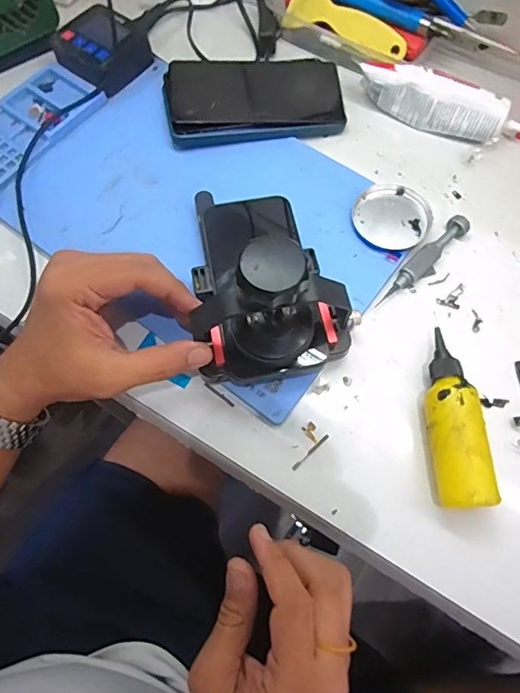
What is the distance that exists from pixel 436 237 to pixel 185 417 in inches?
9.65

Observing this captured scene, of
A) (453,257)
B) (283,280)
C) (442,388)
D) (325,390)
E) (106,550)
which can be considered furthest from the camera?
(106,550)

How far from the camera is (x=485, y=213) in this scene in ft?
1.317

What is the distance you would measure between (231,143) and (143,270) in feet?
0.635

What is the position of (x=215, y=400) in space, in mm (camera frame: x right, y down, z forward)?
(-33, 39, 344)

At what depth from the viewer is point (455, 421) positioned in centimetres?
30.1

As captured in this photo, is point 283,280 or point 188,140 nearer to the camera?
point 283,280

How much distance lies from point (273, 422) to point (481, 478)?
136 millimetres

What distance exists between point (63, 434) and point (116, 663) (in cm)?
75.2

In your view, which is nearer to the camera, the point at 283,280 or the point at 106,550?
the point at 283,280

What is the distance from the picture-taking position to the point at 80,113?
427 mm

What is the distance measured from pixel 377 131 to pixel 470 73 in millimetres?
107

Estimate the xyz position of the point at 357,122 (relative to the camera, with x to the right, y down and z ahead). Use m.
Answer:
(0.093, -0.213, 0.439)

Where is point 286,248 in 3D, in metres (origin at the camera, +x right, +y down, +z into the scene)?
(0.015, -0.054, 0.258)

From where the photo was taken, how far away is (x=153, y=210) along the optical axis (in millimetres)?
396

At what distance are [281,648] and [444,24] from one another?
1.702 ft

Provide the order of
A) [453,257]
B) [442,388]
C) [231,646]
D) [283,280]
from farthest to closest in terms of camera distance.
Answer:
[453,257] → [442,388] → [231,646] → [283,280]

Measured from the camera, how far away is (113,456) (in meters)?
0.552

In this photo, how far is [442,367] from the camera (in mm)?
326

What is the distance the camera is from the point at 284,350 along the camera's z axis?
310 millimetres

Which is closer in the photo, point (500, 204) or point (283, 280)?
point (283, 280)

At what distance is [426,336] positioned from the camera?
0.361 metres

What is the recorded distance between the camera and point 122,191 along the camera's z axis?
40.3 cm
